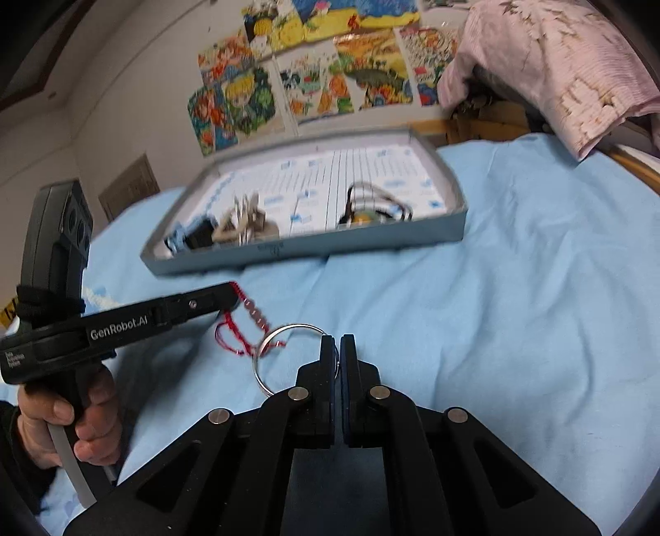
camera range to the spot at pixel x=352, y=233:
19 centimetres
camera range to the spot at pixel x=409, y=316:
13 centimetres
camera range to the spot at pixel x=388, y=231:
19 centimetres
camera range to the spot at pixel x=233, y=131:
103 centimetres
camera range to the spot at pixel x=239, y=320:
17 centimetres
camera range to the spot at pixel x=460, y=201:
18 centimetres
